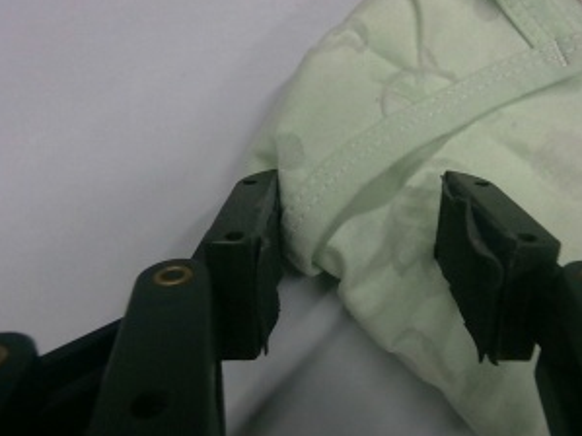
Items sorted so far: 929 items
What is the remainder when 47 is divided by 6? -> The remainder is 5.
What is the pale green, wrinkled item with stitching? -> A piece of fabric, possibly a garment
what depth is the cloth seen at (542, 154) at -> Approximately 95 millimeters
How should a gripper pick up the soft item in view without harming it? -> Pinch a raised fold gently and lift slowly so it doesn't snag or tear.
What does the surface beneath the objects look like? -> Plain, pale greyish-white surface
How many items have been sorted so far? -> So far, 929 items have been sorted.
